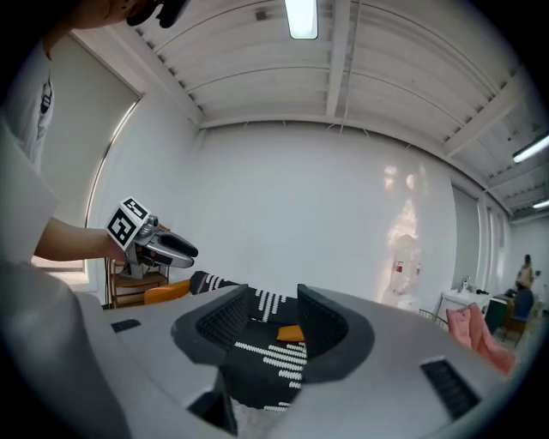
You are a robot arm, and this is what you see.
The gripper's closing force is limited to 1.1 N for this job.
How far away from the viewer does the spot at (229, 154) sit (feet)? Answer: 5.1 feet
i need the depth for the spot located at (291, 332)
Give it in feet. Answer: 2.8 feet
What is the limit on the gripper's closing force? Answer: The gripper's closing force is limited to 1.1 N.
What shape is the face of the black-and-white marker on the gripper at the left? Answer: Square
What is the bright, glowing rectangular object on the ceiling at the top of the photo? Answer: A ceiling light
Kindly provide the distance between the spot located at (291, 332) and the spot at (346, 253). Give it in feet. Answer: 2.8 feet
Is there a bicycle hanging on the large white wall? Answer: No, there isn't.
